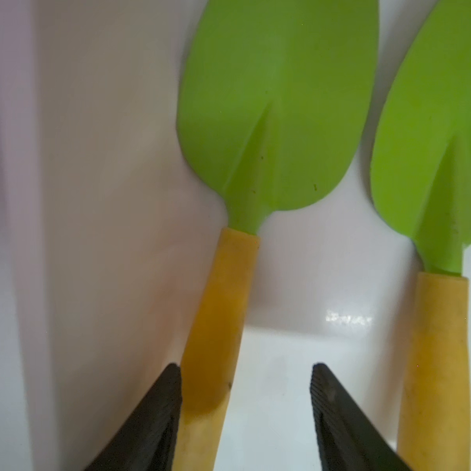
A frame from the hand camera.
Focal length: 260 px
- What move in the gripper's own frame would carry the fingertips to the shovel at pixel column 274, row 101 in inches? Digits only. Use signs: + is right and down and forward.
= [0.4, -3.3, 1.8]
